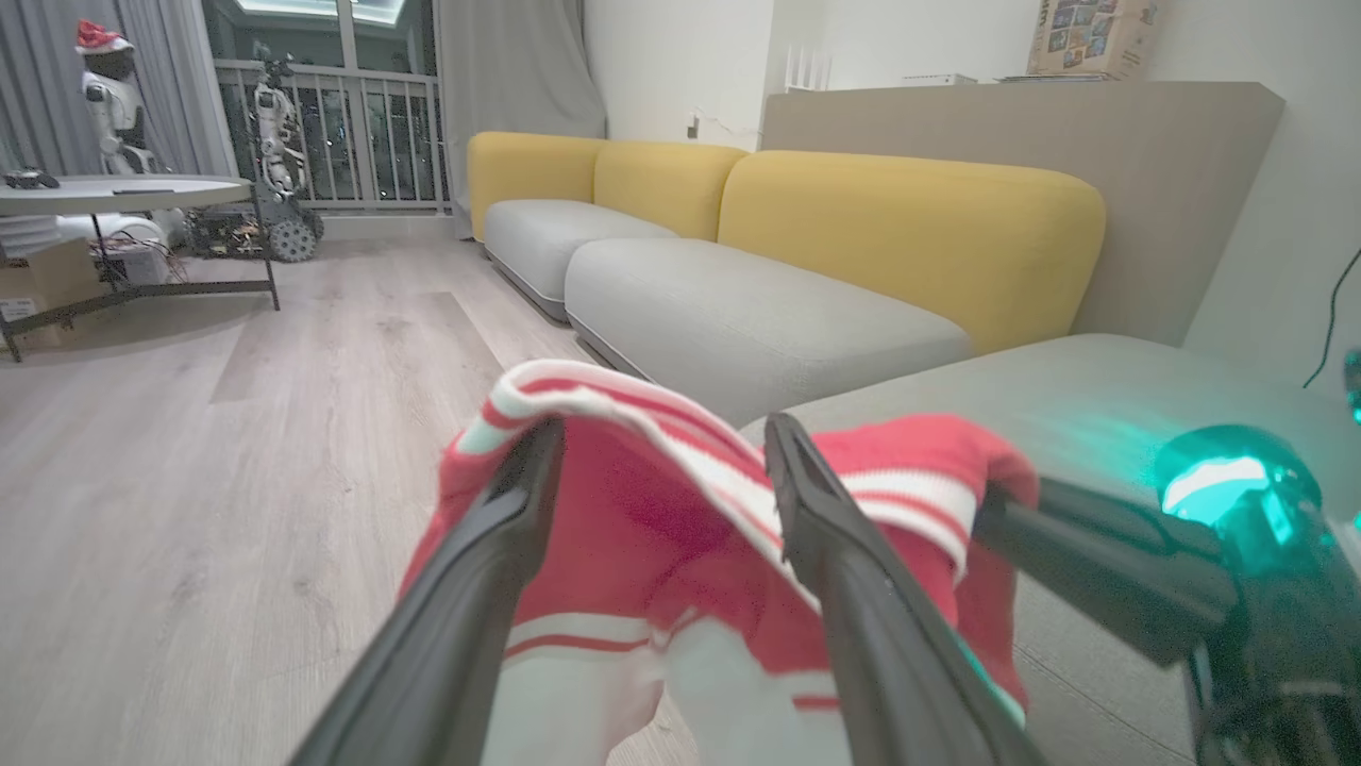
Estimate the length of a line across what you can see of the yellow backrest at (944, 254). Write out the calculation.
Actual size ≈ 119.7 cm
Edge pixels: (719, 234), (1092, 268)
Size in pixels = √((1092 - 719)² + (268 - 234)²) = 375 px
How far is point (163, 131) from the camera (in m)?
2.536
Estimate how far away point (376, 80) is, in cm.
327.6
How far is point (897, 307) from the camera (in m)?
1.195
